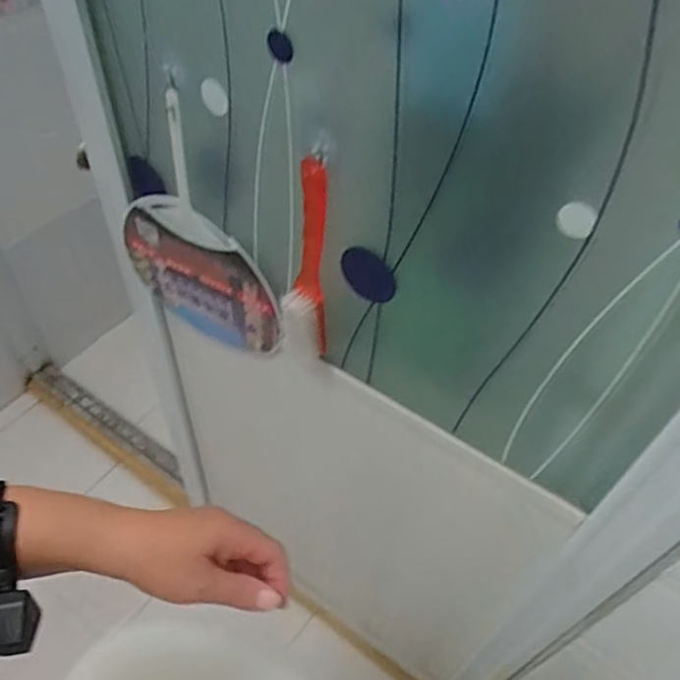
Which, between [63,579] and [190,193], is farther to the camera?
[63,579]

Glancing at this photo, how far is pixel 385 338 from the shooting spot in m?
0.613

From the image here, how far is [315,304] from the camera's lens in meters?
0.603

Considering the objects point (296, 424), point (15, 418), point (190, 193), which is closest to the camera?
point (190, 193)

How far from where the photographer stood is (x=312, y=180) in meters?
0.502

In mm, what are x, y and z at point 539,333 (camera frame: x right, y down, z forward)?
(154, -5, 478)

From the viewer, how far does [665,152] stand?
34.0 centimetres

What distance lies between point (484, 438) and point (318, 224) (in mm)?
260

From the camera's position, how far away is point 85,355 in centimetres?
168.0

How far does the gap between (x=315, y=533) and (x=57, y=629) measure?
0.612 m

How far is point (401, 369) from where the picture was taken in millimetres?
640

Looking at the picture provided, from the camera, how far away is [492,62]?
37.1 cm

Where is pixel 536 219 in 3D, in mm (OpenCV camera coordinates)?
(140, -86, 443)

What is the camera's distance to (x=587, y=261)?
0.412m

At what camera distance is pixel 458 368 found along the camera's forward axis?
610 mm

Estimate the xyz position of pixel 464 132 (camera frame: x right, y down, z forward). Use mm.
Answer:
(82, -136, 406)

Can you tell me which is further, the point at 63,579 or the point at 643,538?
the point at 63,579

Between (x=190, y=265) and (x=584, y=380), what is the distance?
441mm

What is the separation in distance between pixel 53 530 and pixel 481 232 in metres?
0.359

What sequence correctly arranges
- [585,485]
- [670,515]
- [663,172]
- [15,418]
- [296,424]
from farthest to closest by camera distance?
1. [15,418]
2. [296,424]
3. [585,485]
4. [670,515]
5. [663,172]

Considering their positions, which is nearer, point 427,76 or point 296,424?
point 427,76

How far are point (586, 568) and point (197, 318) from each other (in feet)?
1.689

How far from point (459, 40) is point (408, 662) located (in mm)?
1112
